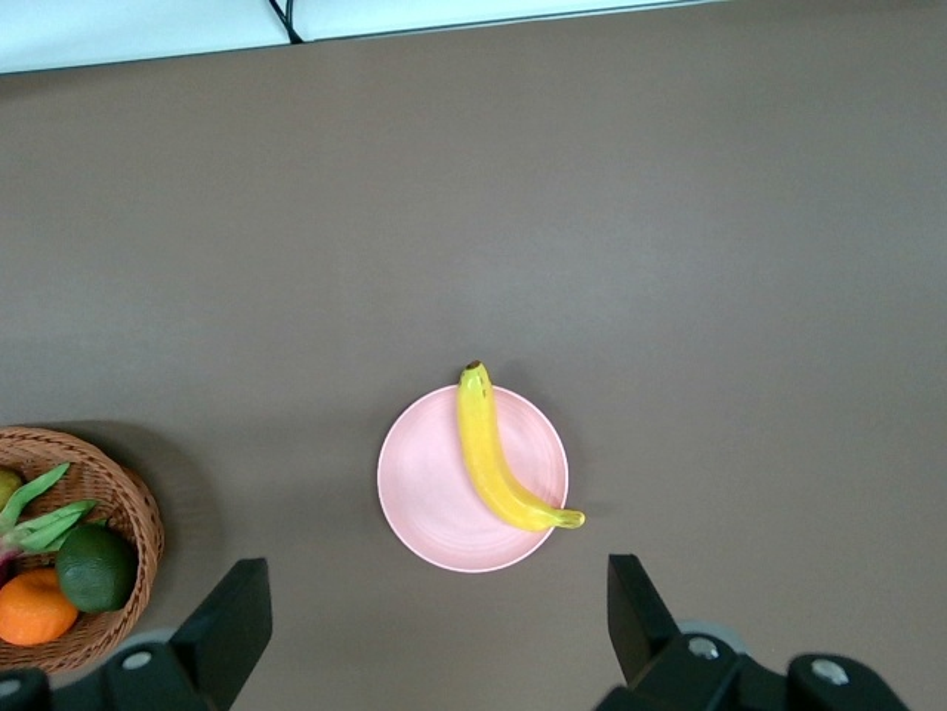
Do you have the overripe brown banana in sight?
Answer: No.
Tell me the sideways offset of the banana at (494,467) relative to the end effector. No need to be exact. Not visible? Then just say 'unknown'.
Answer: Right: 0.03 metres.
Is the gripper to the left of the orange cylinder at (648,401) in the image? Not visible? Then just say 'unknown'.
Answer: unknown
